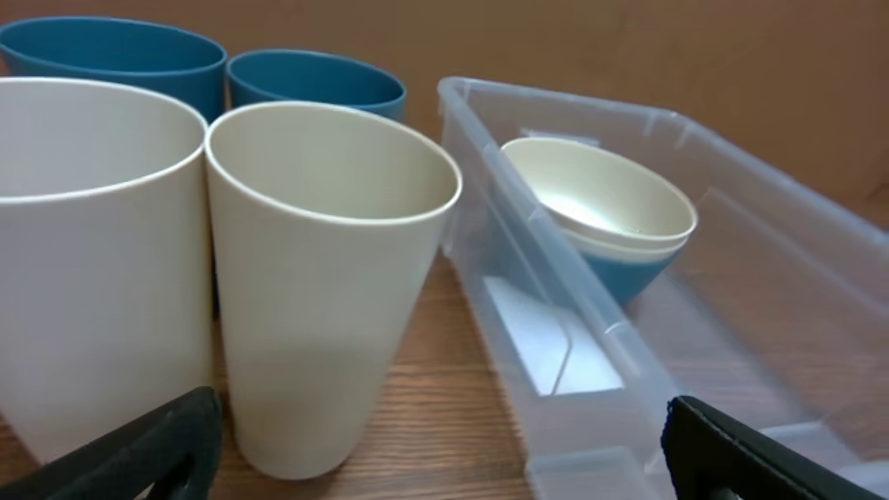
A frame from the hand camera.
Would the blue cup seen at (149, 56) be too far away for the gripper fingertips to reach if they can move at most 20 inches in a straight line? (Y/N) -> N
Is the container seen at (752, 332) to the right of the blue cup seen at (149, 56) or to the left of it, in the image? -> right
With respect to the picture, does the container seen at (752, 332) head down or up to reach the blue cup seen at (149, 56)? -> up
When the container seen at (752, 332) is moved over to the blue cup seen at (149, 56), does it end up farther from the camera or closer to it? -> closer
